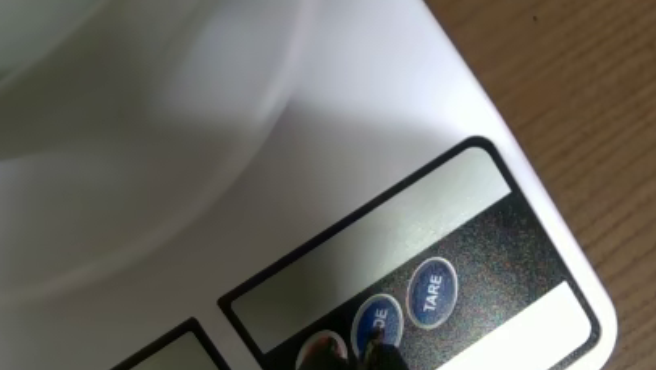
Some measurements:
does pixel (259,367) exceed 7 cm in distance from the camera yes
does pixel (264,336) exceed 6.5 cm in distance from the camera yes
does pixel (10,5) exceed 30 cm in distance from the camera no
